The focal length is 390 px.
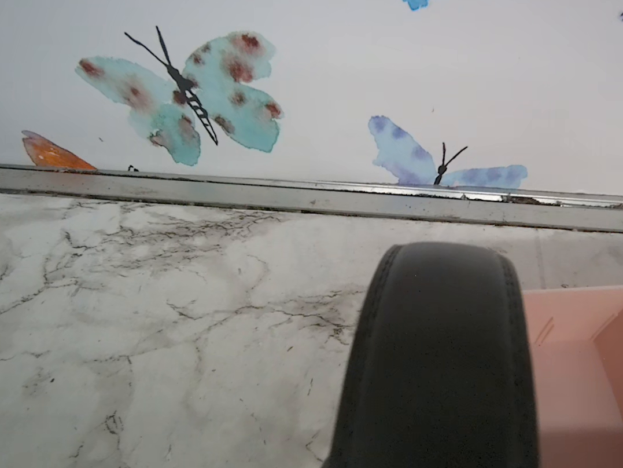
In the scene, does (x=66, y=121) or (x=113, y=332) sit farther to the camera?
(x=66, y=121)

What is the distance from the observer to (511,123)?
0.882 ft

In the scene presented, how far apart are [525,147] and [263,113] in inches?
8.15

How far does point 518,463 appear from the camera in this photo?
0.176ft

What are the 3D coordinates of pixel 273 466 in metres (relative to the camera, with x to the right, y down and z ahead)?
(-0.019, 0.121, 0.224)

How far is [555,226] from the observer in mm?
283

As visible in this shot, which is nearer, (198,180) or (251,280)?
(251,280)

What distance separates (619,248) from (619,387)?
0.121 metres

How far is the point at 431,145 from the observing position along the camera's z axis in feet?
0.993

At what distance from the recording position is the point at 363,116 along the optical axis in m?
0.302

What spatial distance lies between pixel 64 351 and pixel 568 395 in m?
0.318

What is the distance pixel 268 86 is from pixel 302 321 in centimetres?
16.2

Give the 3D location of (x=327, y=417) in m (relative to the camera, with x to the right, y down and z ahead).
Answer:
(0.011, 0.102, 0.231)

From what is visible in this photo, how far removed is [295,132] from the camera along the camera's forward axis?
13.00 inches

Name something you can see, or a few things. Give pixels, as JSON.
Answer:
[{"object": "coiled belt", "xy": [436, 408]}]

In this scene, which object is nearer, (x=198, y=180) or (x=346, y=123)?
(x=346, y=123)

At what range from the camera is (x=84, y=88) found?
1.157 ft

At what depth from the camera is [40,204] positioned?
379 mm
